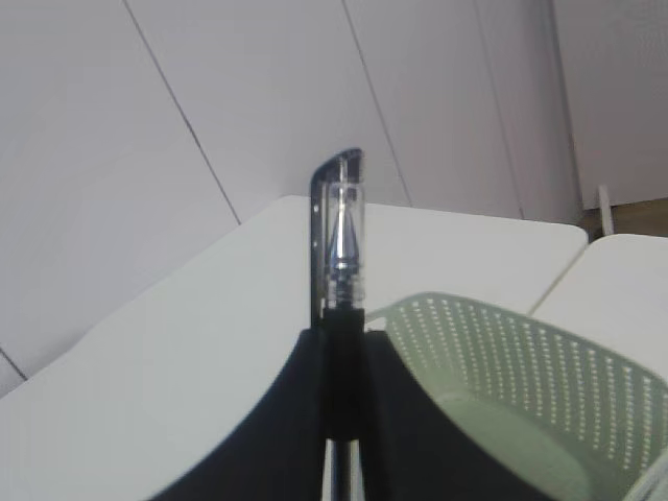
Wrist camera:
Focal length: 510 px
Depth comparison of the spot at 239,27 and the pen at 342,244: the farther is the spot at 239,27.
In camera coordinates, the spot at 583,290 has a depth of 47 cm.
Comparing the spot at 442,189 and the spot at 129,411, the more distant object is the spot at 442,189.
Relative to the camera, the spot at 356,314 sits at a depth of 12 cm.
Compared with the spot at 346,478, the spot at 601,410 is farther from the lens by 20 cm.
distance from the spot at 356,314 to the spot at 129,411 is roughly 55 cm
